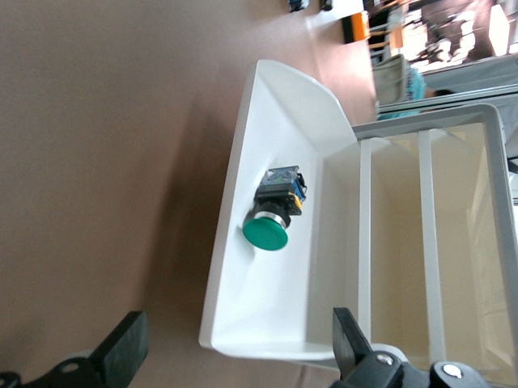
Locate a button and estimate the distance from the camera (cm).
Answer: <274, 208>, 26 centimeters
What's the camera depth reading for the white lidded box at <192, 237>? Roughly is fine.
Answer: This photo doesn't show any white lidded box.
